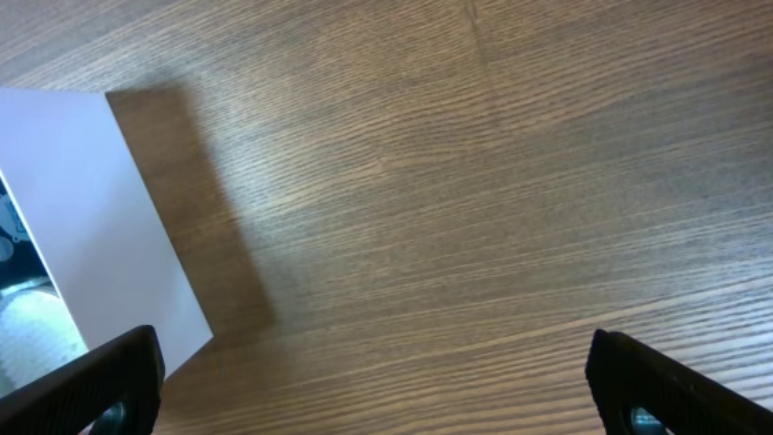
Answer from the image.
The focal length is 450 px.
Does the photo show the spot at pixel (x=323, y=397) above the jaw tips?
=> No.
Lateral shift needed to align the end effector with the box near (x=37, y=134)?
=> 20 centimetres to the left.
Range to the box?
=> About 25 centimetres.
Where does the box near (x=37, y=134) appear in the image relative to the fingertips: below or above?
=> Above.
